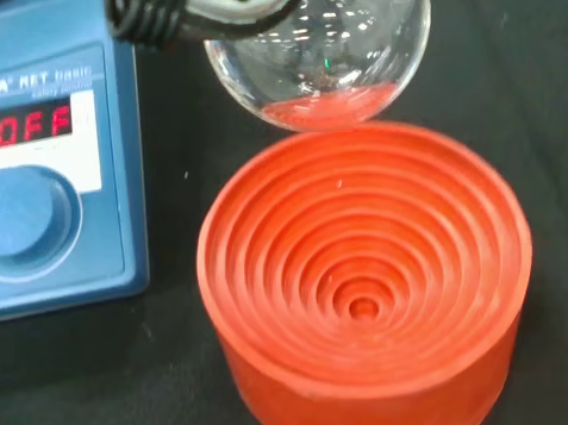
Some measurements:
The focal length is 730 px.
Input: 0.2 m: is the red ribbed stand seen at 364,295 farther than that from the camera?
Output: yes
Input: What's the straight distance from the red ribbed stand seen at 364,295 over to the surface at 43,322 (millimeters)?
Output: approximately 118 mm
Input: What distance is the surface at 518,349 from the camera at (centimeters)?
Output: approximately 23.9 cm
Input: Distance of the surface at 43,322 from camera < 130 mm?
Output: no
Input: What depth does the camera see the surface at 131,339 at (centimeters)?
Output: approximately 25.8 cm
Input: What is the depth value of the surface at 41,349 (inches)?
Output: approximately 10.2 in
